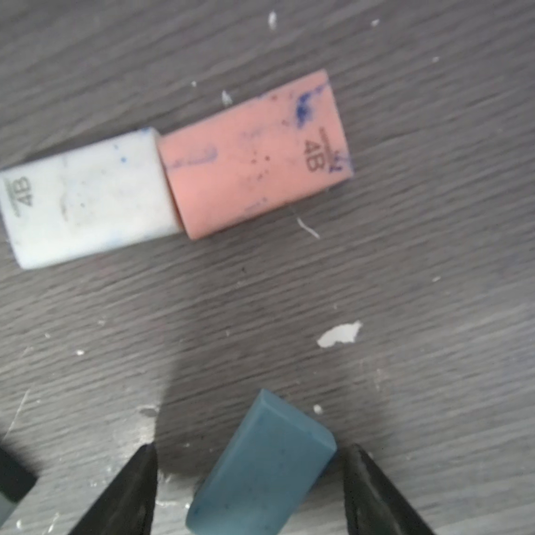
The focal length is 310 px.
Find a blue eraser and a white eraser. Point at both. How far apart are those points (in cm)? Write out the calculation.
Blue eraser: pixel (281, 448), depth ≈ 8.4 cm
White eraser: pixel (83, 202), depth ≈ 7.9 cm
Gap in the image plane ≈ 7.9 cm
Depth gap = 8.4 − 7.9 = 0.5 cm
Straight-line distance = √(gap in the image plane² + depth gap²) = √(7.9² + 0.5²) = 7.9 cm
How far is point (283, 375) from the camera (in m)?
0.09
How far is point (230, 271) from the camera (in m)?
0.09
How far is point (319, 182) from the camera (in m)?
0.07
